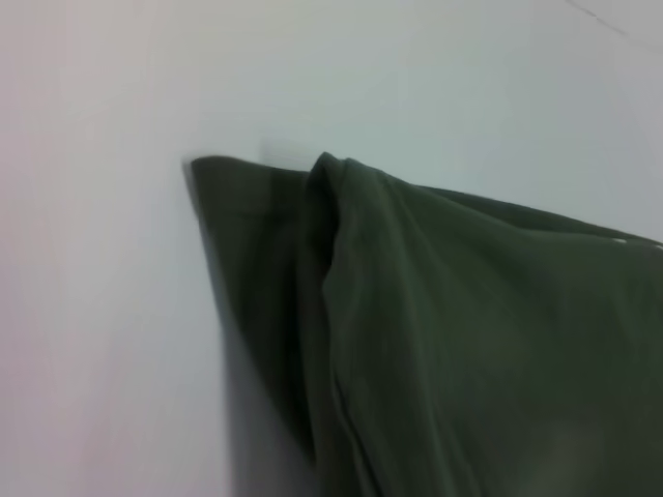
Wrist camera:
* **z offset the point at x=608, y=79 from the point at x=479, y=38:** 6.5 centimeters
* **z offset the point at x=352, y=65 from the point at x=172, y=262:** 7.9 centimeters
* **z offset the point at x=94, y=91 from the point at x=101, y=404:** 3.3 centimeters
